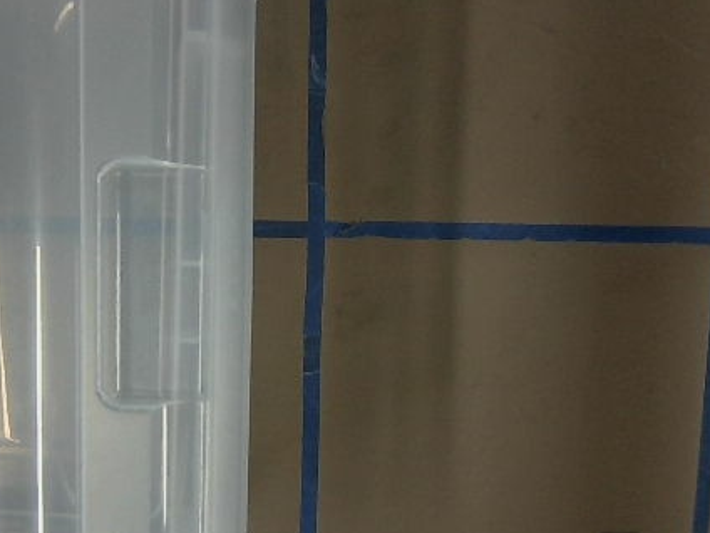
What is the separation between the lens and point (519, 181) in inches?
17.98

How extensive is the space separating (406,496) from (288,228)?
175 mm

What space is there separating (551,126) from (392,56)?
9.9 centimetres

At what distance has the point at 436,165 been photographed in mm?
451

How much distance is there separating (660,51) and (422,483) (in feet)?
0.934

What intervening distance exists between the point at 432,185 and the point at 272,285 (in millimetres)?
109

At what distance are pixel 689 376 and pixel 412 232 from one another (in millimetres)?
187

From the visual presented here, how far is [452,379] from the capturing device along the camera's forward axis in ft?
1.525

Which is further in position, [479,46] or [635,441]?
[635,441]

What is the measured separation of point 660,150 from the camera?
1.515 feet

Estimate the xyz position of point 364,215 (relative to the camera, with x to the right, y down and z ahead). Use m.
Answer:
(0.005, -0.029, 0.451)

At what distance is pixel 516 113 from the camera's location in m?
0.452

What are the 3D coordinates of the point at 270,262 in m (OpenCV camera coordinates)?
(-0.049, -0.002, 0.449)

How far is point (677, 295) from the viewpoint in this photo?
47.1 centimetres

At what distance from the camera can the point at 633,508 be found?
482 mm

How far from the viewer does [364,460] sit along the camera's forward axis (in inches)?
18.31

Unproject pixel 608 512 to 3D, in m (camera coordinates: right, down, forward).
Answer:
(0.153, 0.148, 0.481)

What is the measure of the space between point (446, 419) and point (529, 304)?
3.31 inches

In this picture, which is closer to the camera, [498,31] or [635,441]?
[498,31]

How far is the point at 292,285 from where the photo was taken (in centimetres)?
45.1
